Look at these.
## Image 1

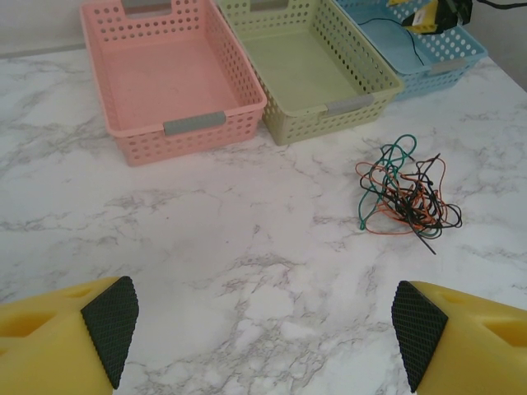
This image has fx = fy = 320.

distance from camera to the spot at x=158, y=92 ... 53.0 cm
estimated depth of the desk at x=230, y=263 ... 40.5 cm
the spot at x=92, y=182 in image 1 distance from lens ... 43.8 cm
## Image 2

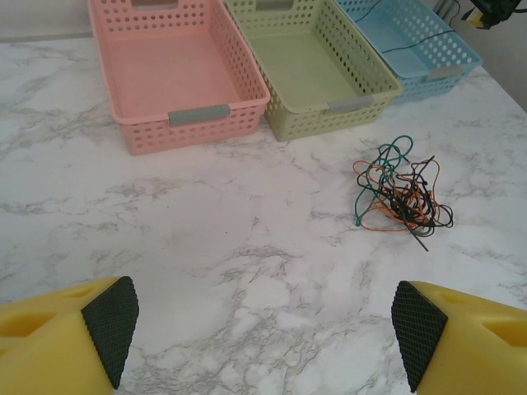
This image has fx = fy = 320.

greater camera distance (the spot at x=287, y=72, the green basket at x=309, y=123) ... the spot at x=287, y=72
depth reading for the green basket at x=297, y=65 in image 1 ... 60.5 cm
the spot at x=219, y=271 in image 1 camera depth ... 39.7 cm
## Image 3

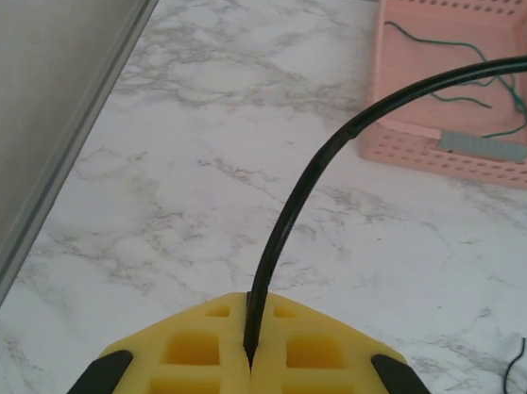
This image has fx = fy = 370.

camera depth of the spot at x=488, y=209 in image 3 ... 41.0 cm
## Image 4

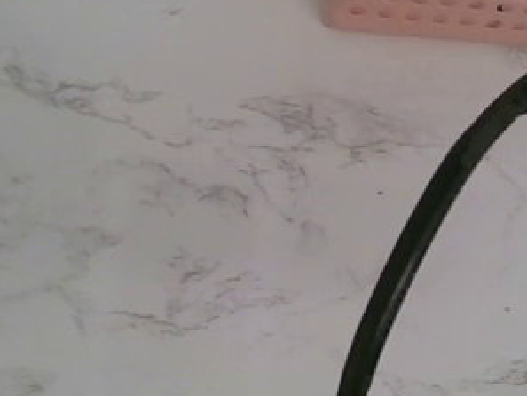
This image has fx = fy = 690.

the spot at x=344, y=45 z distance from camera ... 38.0 cm
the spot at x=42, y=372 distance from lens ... 31.7 cm
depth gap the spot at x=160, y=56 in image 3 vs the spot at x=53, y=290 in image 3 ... 14.0 cm
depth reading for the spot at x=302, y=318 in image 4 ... 32.7 cm
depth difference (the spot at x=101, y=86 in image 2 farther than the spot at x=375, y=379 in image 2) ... 15.5 cm
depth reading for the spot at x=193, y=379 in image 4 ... 31.7 cm
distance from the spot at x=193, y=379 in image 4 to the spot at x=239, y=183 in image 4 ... 9.8 cm
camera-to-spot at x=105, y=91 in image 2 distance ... 51.4 cm
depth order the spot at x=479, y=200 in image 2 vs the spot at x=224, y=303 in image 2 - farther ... the spot at x=479, y=200 in image 2
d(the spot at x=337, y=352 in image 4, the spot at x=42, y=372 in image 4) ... 13.4 cm
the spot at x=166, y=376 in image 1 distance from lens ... 33.6 cm
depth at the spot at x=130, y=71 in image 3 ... 48.5 cm
